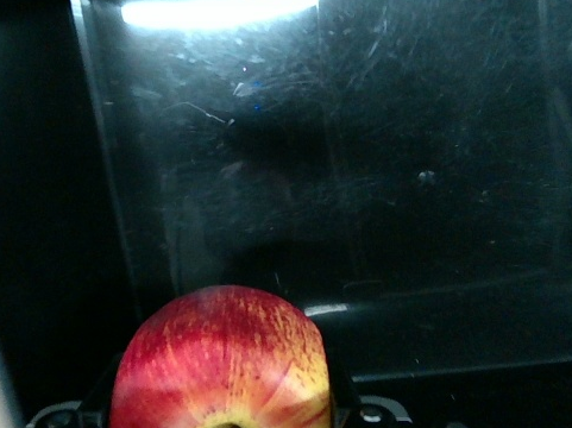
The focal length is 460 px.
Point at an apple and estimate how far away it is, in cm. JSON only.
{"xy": [221, 391], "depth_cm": 12.2}
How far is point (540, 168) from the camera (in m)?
0.218
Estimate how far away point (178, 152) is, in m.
0.218
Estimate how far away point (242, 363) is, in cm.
12.5
